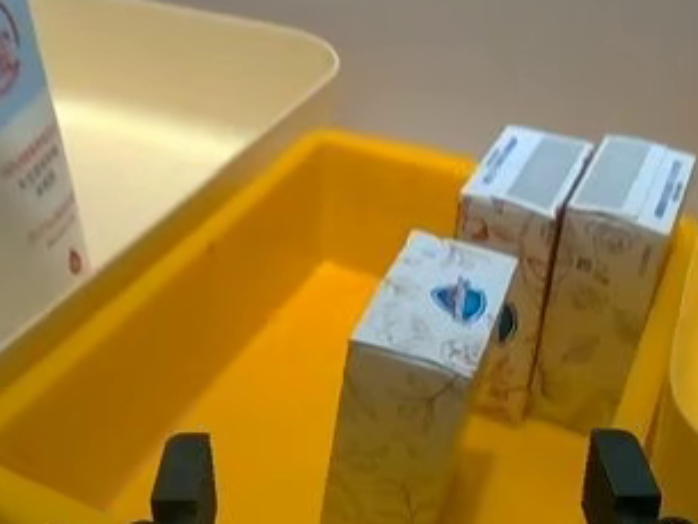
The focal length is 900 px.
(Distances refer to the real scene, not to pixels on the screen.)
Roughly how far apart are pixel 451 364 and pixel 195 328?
14.0 cm

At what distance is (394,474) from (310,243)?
7.12 inches

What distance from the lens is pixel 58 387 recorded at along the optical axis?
10.93 inches

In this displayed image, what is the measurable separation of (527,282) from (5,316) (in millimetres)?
207

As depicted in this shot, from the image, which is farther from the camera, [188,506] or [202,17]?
[202,17]

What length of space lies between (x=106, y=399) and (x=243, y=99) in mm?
277

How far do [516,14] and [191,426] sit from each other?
272 mm

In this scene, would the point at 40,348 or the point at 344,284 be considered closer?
the point at 40,348

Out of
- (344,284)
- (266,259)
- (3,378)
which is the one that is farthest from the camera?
(344,284)

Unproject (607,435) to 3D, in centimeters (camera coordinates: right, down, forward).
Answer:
(4.8, 3.3, 16.8)

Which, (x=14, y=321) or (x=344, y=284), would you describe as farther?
(x=344, y=284)

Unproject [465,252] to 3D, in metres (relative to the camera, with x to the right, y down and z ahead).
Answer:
(0.036, -0.003, 0.280)

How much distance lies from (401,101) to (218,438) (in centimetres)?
25.3

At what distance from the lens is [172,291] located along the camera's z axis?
32.6 centimetres

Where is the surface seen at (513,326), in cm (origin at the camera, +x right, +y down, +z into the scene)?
(6.1, 2.4, 33.2)

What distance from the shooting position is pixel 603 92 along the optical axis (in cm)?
47.4

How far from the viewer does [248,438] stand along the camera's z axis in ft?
1.164

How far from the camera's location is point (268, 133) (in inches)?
15.98

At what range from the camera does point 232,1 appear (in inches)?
21.37

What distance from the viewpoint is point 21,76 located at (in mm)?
338

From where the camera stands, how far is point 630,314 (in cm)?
31.5

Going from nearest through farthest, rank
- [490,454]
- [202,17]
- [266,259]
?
1. [490,454]
2. [266,259]
3. [202,17]

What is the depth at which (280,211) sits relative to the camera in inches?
15.38
